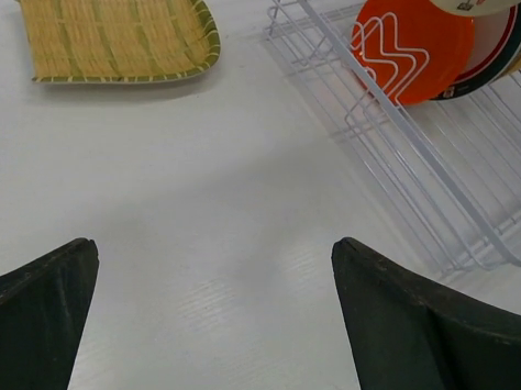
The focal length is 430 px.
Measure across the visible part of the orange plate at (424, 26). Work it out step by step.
Real span: about 14.4 cm
Edges: (362, 6), (455, 76)
Apparent span = sqrt((455 - 362)^2 + (76 - 6)^2) = 116 px
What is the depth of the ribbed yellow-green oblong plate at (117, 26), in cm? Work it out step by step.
Real span: about 20.4 cm
Edges: (29, 39), (213, 18)
Apparent span = sqrt((213 - 29)^2 + (39 - 18)^2) = 185 px
Distance = focal length * real span / apparent span = 430 * 20.4 / 185 = 47.4 cm
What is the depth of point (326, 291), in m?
0.427
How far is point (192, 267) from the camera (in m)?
0.404
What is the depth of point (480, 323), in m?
0.073
